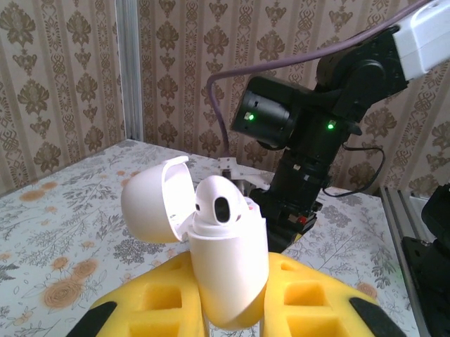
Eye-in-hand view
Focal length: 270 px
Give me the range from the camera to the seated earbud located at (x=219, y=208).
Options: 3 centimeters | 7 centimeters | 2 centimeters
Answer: 7 centimeters
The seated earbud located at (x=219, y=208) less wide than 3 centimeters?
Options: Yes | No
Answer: Yes
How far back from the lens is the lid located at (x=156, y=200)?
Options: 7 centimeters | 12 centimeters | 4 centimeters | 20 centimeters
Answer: 7 centimeters
